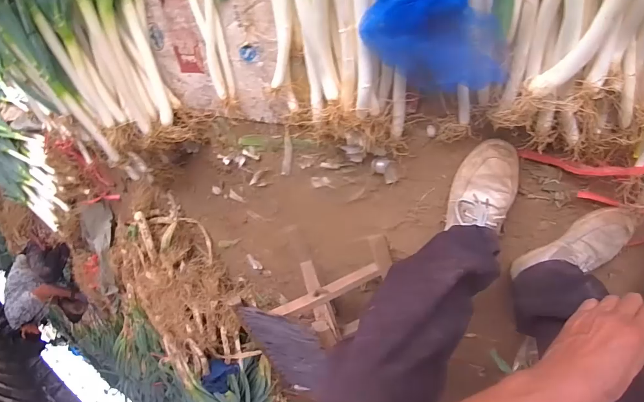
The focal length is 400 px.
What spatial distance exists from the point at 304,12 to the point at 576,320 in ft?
1.601

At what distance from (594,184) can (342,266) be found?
0.620m

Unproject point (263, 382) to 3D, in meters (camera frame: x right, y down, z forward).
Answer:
(-0.221, 0.723, 1.450)

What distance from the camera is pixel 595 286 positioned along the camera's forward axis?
0.466 metres

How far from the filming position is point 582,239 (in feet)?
1.822

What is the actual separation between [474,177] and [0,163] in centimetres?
215.9

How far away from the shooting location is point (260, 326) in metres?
0.791

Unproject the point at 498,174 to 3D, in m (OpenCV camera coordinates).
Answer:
(0.273, -0.036, 0.571)

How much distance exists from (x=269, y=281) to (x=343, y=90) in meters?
0.743

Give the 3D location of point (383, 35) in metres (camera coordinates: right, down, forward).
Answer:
(0.083, -0.216, 0.487)

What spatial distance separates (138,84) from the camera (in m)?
0.783

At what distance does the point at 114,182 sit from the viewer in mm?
1384

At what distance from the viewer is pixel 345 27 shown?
0.512 metres

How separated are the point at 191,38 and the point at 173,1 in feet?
0.280

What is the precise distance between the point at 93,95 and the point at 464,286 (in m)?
0.823

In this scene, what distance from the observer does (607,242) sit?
1.770ft

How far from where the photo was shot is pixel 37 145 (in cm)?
142.8

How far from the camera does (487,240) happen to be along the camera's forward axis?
564mm
